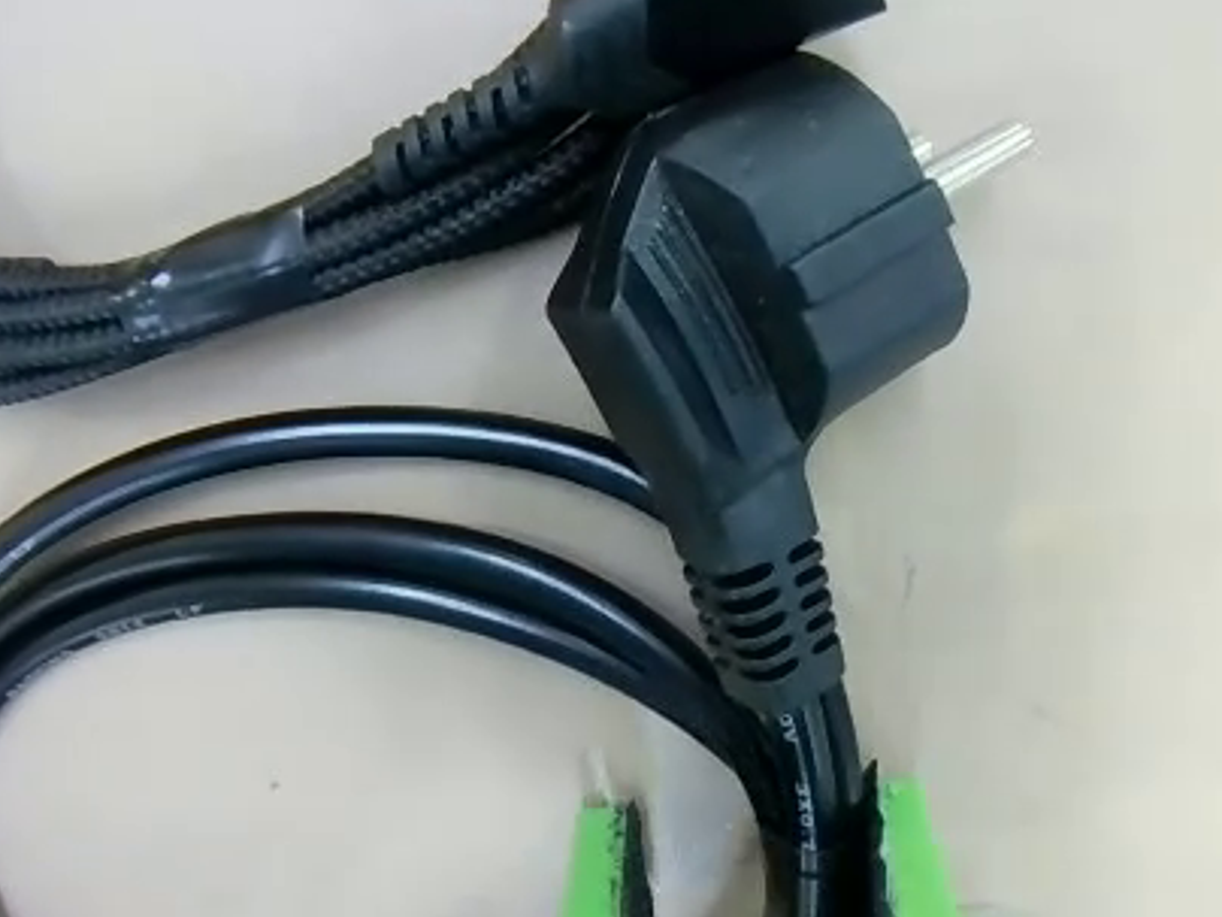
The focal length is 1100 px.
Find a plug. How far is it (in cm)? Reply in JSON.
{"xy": [763, 267], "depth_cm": 9.8}
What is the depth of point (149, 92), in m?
0.12
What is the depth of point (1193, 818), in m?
0.16
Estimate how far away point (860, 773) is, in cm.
14.3
